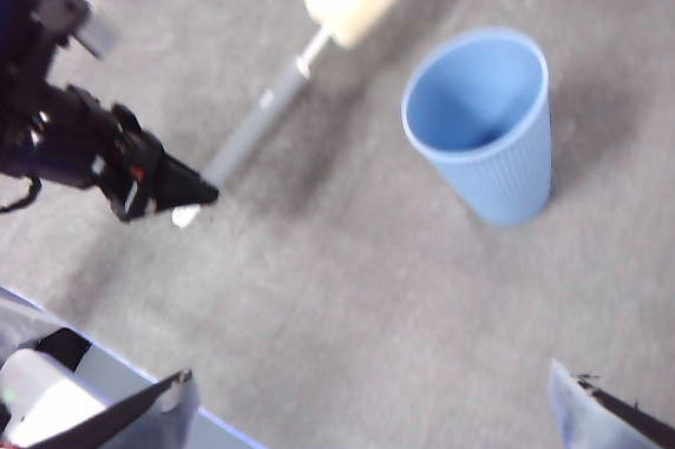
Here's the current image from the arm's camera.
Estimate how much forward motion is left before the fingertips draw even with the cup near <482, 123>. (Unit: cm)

26.6

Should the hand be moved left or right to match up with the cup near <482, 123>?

right

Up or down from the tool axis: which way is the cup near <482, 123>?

up

